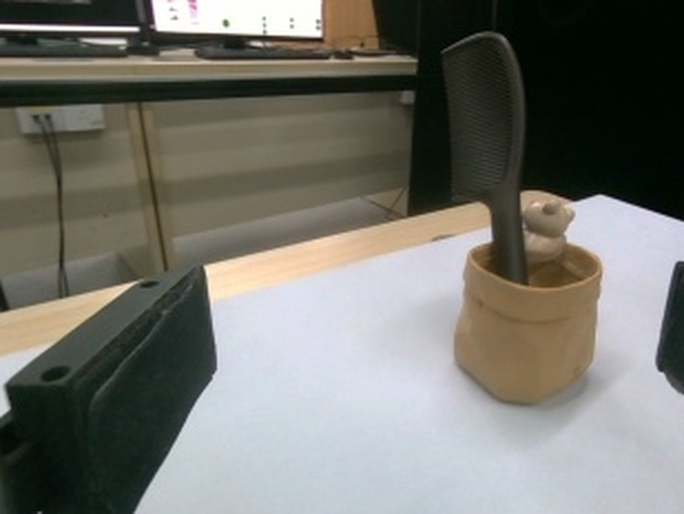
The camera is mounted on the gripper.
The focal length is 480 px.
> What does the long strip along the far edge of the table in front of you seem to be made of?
Light-coloured wood
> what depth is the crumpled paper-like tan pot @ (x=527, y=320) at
23.8 cm
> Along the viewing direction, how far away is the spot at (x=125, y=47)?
148.3 cm
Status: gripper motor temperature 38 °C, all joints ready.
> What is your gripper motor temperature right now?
My gripper motor is at 38 °C.
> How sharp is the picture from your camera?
Slightly soft and grainy
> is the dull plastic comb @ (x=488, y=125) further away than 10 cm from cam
yep
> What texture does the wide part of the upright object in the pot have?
Rows of fine, close teeth
